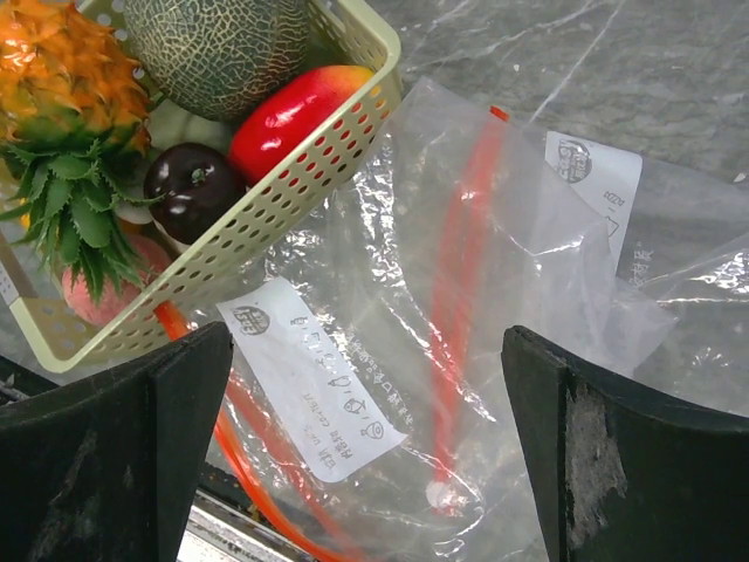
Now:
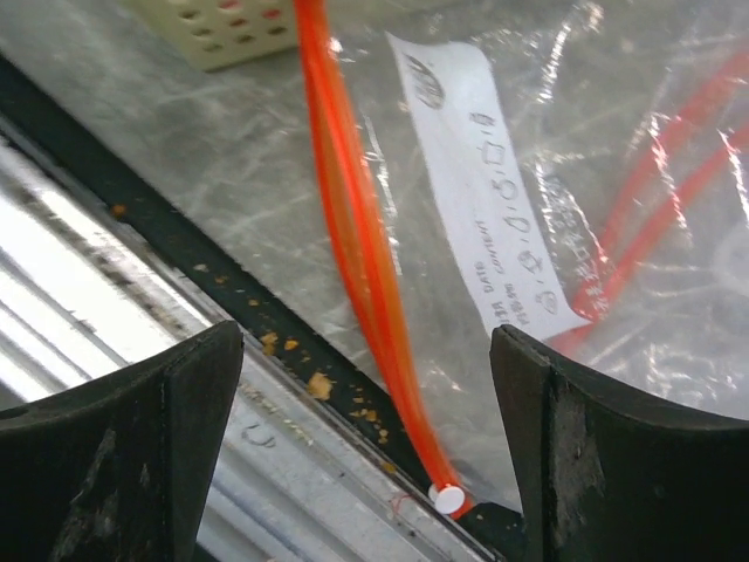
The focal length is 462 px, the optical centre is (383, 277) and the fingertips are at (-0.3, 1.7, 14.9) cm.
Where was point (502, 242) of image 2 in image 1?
[327, 401]
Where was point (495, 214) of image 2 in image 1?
[320, 383]
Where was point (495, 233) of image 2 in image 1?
[320, 397]
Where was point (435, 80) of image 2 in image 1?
[261, 311]
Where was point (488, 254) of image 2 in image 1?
[315, 416]
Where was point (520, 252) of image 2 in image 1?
[345, 402]
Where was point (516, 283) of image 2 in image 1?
[341, 428]
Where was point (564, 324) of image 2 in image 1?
[391, 443]
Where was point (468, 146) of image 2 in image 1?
[293, 345]
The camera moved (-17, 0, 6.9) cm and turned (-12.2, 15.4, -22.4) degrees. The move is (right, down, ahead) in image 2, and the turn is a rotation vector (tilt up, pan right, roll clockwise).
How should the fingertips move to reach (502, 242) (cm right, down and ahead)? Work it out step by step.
Match in image 1: (327, 401)
Lens distortion: small
Corrected for the turn = (327, 401) rotated by (12.2, -15.4, 22.4) degrees = (172, 251)
Disparity in x = 172 - 502 = -330 px
Pixels from centre = 172 - 383 = -211 px
Depth = (focal length * move right - pixels from centre * move ahead) / disparity = (462 * (-17) - (-211) * 6.9) / (-330) = (-7854 - (-1455.9)) / (-330) = -6398.1 / (-330) = 19.4 cm
Right of the camera = (x - centre x) * depth / focal length = (502 - 383) * 19.4 / 462 = 5.0 cm
Down from the camera = (y - centre y) * depth / focal length = (242 - 277) * 19.4 / 462 = -1.5 cm
From the fingertips = (right, down, depth) - fingertips = (5.0, -1.5, 19.4) - (-0.3, 1.7, 14.9) = (5.3, -3.2, 4.5) cm
Would closing now pinch that exact spot? no
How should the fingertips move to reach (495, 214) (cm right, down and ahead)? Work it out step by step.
Match in image 1: (320, 383)
Lens distortion: small
Corrected for the turn = (320, 383) rotated by (12.2, -15.4, 22.4) degrees = (171, 230)
Disparity in x = 171 - 495 = -324 px
Pixels from centre = 171 - 383 = -212 px
Depth = (focal length * move right - pixels from centre * move ahead) / disparity = (462 * (-17) - (-212) * 6.9) / (-324) = (-7854 - (-1462.8)) / (-324) = -6391.2 / (-324) = 19.7 cm
Right of the camera = (x - centre x) * depth / focal length = (495 - 383) * 19.7 / 462 = 4.8 cm
Down from the camera = (y - centre y) * depth / focal length = (214 - 277) * 19.7 / 462 = -2.7 cm
From the fingertips = (right, down, depth) - fingertips = (4.8, -2.7, 19.7) - (-0.3, 1.7, 14.9) = (5.1, -4.4, 4.8) cm
Would closing now pinch that exact spot? no
